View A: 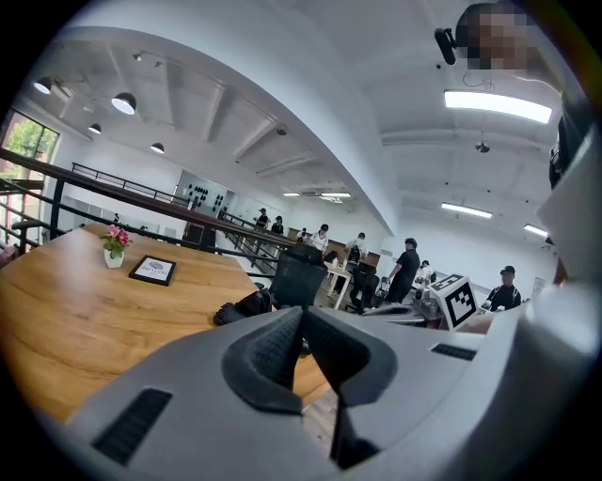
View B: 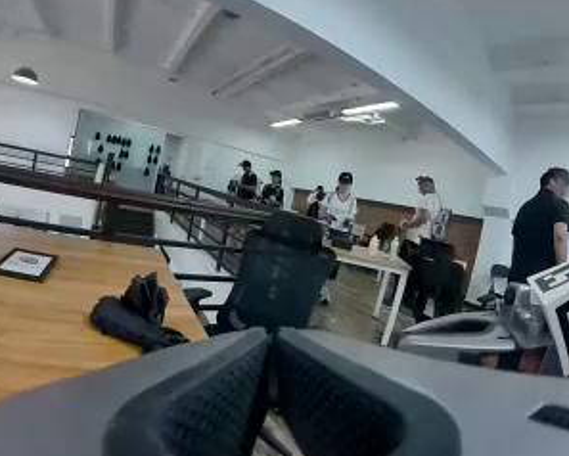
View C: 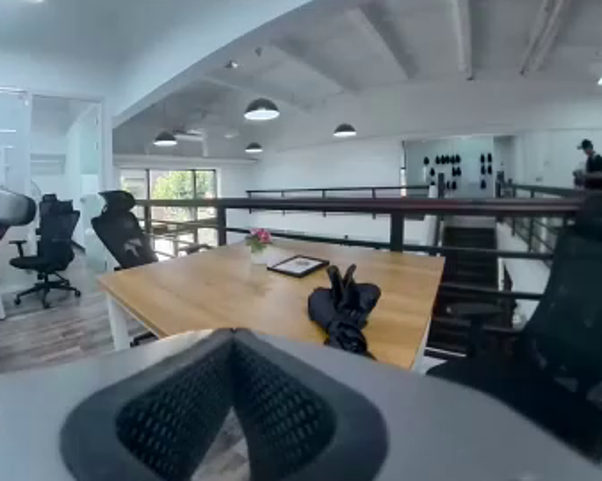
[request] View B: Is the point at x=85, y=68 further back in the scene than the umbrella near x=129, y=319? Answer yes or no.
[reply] Yes
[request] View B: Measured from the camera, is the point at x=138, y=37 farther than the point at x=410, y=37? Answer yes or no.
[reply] Yes
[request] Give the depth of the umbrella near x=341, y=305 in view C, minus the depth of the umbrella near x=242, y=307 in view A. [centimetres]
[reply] 19 centimetres
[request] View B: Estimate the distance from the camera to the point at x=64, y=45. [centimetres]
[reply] 399 centimetres
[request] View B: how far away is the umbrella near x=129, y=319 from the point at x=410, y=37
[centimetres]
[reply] 275 centimetres
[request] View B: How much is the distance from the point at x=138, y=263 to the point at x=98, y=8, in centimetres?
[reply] 491 centimetres
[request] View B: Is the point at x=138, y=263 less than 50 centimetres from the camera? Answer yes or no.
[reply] No
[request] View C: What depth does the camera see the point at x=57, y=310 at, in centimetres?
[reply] 185 centimetres
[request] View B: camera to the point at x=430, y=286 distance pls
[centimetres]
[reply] 219 centimetres
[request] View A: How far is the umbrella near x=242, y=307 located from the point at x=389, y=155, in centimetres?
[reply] 359 centimetres
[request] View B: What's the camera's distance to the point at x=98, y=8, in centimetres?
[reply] 328 centimetres
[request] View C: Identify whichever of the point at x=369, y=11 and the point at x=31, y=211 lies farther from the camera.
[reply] The point at x=369, y=11
